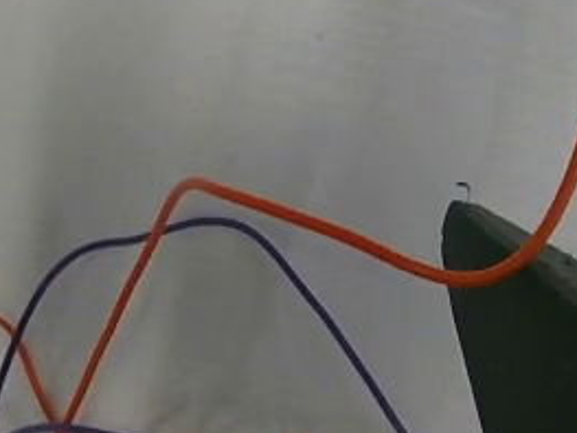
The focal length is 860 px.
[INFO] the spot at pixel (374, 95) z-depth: 18 cm.
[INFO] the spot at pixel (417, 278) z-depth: 19 cm.
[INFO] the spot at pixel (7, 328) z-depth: 21 cm.
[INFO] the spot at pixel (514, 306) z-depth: 12 cm.
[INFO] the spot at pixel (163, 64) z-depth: 19 cm.
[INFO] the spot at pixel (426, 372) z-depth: 20 cm.
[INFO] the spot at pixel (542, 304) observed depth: 11 cm.
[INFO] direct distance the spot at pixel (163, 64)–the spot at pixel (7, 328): 8 cm.
